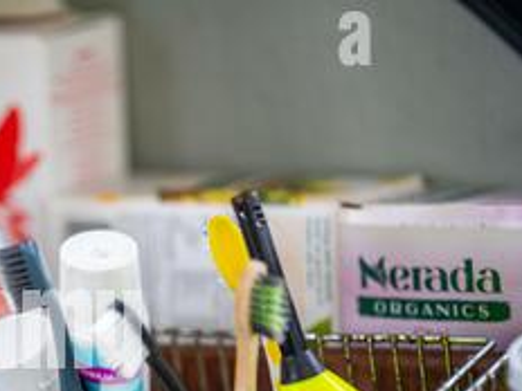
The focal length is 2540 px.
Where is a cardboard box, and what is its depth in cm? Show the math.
Position in the image: (190, 252)
Edges: (46, 239), (419, 185)
Size in the image = √((419 − 46)² + (239 − 185)²) = 377 px
True size ≈ 18.8 cm
Depth = focal length × true size / size in the image = 2540 × 18.8 / 377 = 126.7 cm
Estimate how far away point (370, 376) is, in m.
1.192
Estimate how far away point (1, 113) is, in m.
1.317
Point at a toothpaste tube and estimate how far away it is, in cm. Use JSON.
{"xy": [113, 349], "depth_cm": 113.2}
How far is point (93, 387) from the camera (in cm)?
114.2
